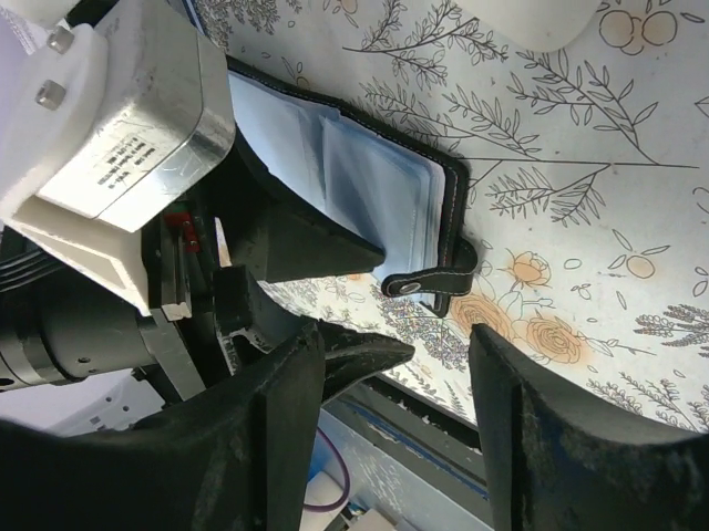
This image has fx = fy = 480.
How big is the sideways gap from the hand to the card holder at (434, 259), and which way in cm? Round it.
right by 2 cm
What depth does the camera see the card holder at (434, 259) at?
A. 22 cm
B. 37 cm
A
